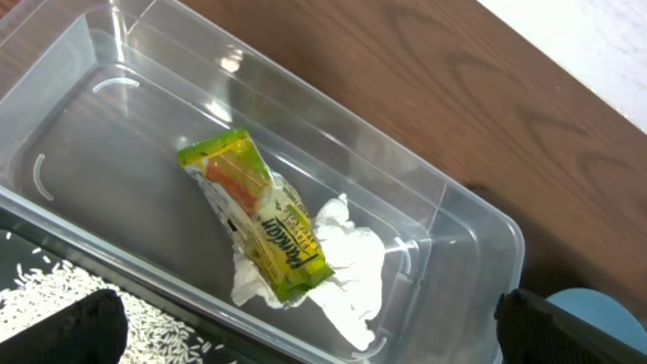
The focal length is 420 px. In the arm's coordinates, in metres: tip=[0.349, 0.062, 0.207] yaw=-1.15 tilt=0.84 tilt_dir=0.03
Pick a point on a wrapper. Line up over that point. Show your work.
Wrapper: pixel (258, 216)
Where the gripper would land: (214, 302)
Gap right in the image ~ 0.038 m
Gap up in the image ~ 0.056 m
Image right, in the arm's axes = (cos(yaw), sin(yaw)) = (cos(-1.15), sin(-1.15)) = (0.408, -0.913)
Image up, in the arm's axes = (-sin(yaw), cos(yaw)) = (0.913, 0.408)
Move = gap right * image right + gap up * image up = 0.038 * (0.408, -0.913) + 0.056 * (0.913, 0.408) = (0.067, -0.012) m
New position = tip + move = (0.349, 0.062) + (0.067, -0.012) = (0.416, 0.050) m
Length of the move = sqrt(0.067**2 + (-0.012)**2) = 0.068 m
Lined up before the move (within 0.02 m)? 0.068 >= 0.02, so no
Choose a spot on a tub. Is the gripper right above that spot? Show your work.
Tub: pixel (54, 63)
Where the gripper would land: (214, 302)
Gap right in the image ~ -0.097 m
Gap up in the image ~ 0.133 m
Image right, in the arm's axes = (cos(yaw), sin(yaw)) = (cos(-1.15), sin(-1.15)) = (0.408, -0.913)
Image up, in the arm's axes = (-sin(yaw), cos(yaw)) = (0.913, 0.408)
Move = gap right * image right + gap up * image up = -0.097 * (0.408, -0.913) + 0.133 * (0.913, 0.408) = (0.082, 0.143) m
New position = tip + move = (0.349, 0.062) + (0.082, 0.143) = (0.431, 0.205) m
Length of the move = sqrt(0.082**2 + 0.143**2) = 0.165 m
Lined up (within 0.02 m)? 0.165 >= 0.02, so no
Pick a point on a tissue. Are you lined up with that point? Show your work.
Tissue: pixel (346, 269)
Where the gripper would land: (214, 302)
Gap right in the image ~ 0.105 m
Gap up in the image ~ 0.023 m
Image right, in the arm's axes = (cos(yaw), sin(yaw)) = (cos(-1.15), sin(-1.15)) = (0.408, -0.913)
Image up, in the arm's axes = (-sin(yaw), cos(yaw)) = (0.913, 0.408)
Move = gap right * image right + gap up * image up = 0.105 * (0.408, -0.913) + 0.023 * (0.913, 0.408) = (0.064, -0.086) m
New position = tip + move = (0.349, 0.062) + (0.064, -0.086) = (0.413, -0.024) m
Length of the move = sqrt(0.064**2 + (-0.086)**2) = 0.107 m
Lined up (within 0.02 m)? 0.107 >= 0.02, so no
